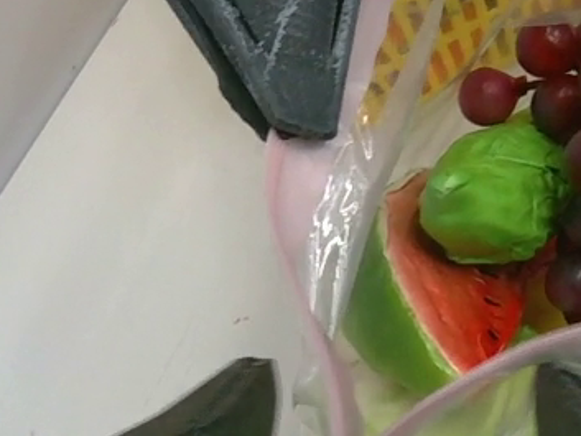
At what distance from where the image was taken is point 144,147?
62.9 cm

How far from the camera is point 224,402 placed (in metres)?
0.117

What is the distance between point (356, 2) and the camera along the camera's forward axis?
14.8 centimetres

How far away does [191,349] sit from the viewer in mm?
512

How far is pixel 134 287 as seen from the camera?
56.3 centimetres

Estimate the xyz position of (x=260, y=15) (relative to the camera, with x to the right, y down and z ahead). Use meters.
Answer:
(-0.005, -0.039, 0.145)

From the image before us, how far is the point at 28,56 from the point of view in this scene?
680mm

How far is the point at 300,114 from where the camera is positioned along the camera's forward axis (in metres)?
0.142

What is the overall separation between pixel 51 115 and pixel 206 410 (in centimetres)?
63.9

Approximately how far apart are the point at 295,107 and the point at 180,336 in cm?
40.2

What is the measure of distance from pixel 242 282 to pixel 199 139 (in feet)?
0.470

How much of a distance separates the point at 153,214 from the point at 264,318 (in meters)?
0.145

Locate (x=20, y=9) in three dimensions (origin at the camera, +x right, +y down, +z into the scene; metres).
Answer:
(-0.222, -0.173, 0.662)

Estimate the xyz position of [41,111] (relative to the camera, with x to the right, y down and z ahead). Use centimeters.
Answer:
(-21.9, -9.4, 70.0)

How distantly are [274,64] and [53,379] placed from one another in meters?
0.471

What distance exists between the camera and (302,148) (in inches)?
5.73

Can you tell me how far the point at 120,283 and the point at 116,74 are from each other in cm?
21.6

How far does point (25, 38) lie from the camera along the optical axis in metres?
0.672
